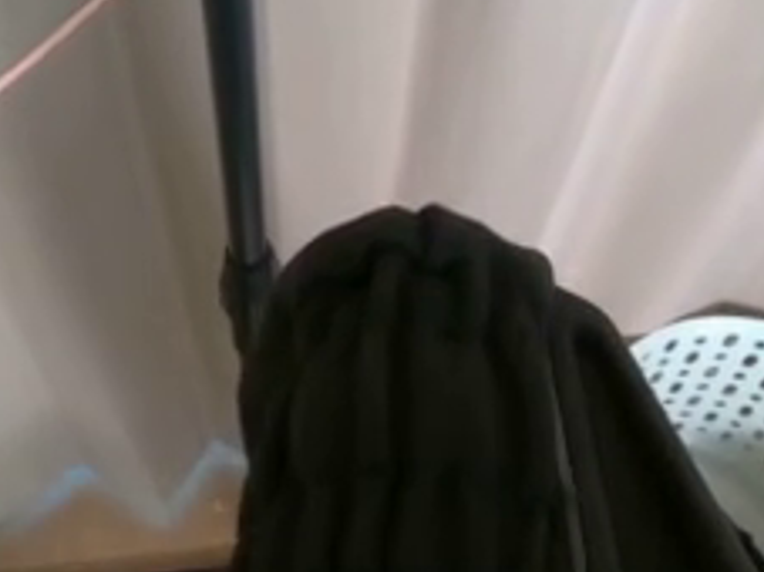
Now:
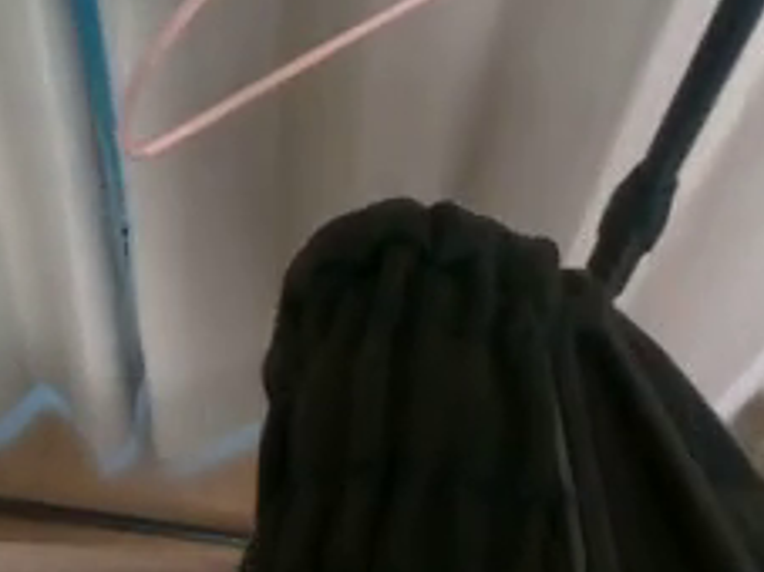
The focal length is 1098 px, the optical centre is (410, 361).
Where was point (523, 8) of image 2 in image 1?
[144, 57]
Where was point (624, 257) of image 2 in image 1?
[255, 322]
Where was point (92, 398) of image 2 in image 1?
out of view
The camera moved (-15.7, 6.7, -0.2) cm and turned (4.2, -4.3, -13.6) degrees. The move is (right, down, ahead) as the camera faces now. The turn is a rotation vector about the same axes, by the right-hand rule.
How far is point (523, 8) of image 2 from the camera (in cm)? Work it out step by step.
In image 1: (144, 57)
Lens distortion: small
With the camera's turn undone = (144, 57) rotated by (-4.2, 4.3, 13.6) degrees = (300, 102)
Parallax in x = 300 - 523 = -223 px
Pixels from centre = 300 - 410 = -110 px
Depth = (focal length × move right - pixels from centre × move ahead) / parallax = (1098 × (-15.7) - (-110) × (-0.2)) / (-223) = (-17238.6 - 22) / (-223) = -17260.6 / (-223) = 77.4 cm
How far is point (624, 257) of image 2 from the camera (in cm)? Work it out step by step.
In image 1: (255, 322)
Lens distortion: small
With the camera's turn undone = (255, 322) rotated by (-4.2, 4.3, 13.6) degrees = (342, 376)
Parallax in x = 342 - 624 = -282 px
Pixels from centre = 342 - 410 = -68 px
Depth = (focal length × move right - pixels from centre × move ahead) / parallax = (1098 × (-15.7) - (-68) × (-0.2)) / (-282) = (-17238.6 - 13.6) / (-282) = -17252.2 / (-282) = 61.2 cm
